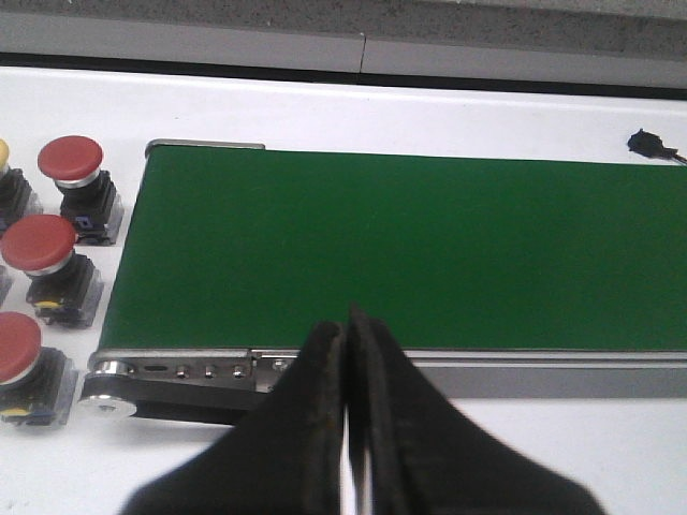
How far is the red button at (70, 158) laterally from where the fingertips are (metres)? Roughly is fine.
left by 0.17
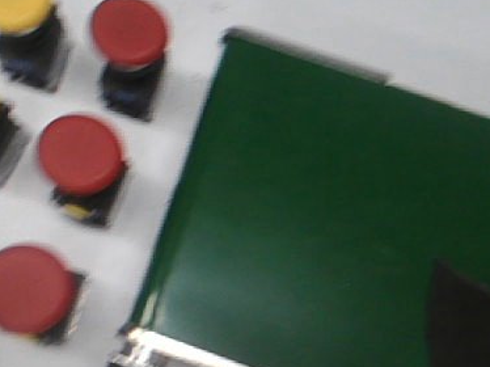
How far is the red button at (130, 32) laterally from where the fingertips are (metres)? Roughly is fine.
left by 0.03
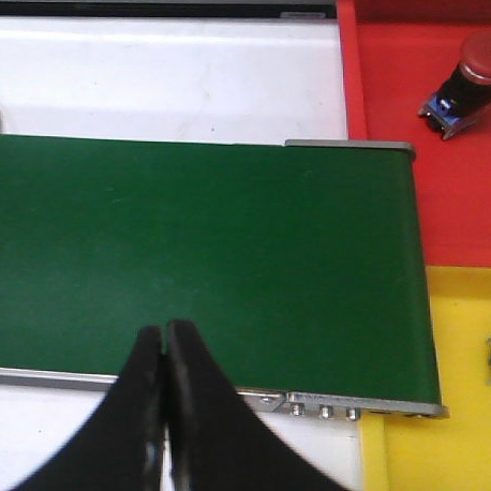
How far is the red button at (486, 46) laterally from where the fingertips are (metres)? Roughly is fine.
right by 0.21
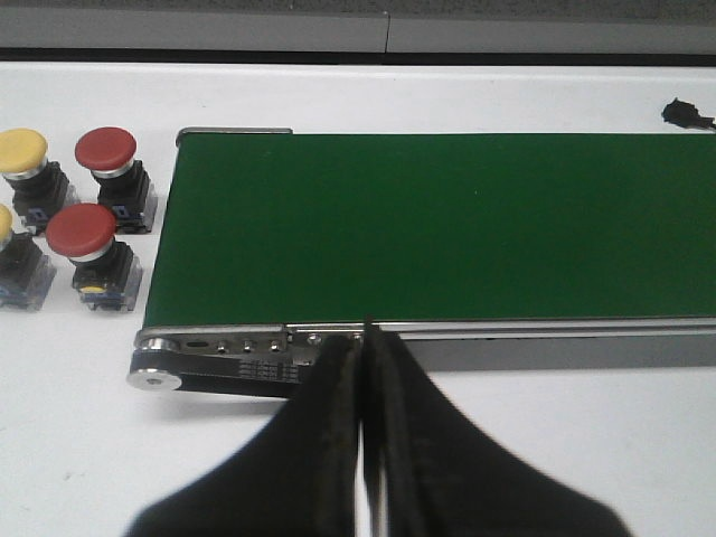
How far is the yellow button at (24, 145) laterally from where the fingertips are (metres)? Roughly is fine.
left by 0.22
